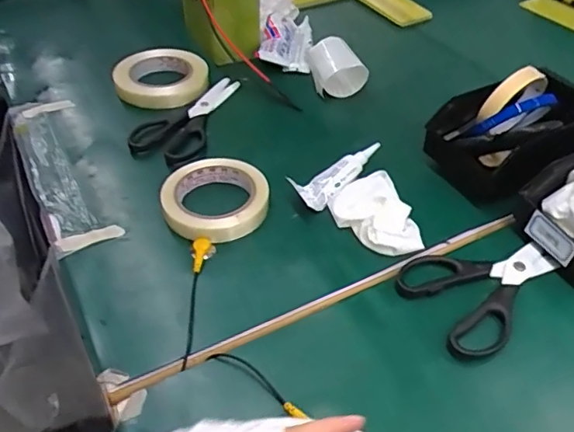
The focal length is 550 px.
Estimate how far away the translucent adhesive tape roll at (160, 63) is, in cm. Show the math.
Edges: (112, 78), (208, 78)
True size: about 13.4 cm
Size in pixels = 208 - 112 = 96 px
Depth = focal length * true size / size in pixels = 550 * 13.4 / 96 = 76.8 cm
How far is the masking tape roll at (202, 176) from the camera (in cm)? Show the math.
Edges: (159, 197), (269, 197)
True size: about 11.6 cm
Size in pixels = 269 - 159 = 110 px
Depth = focal length * true size / size in pixels = 550 * 11.6 / 110 = 58.0 cm
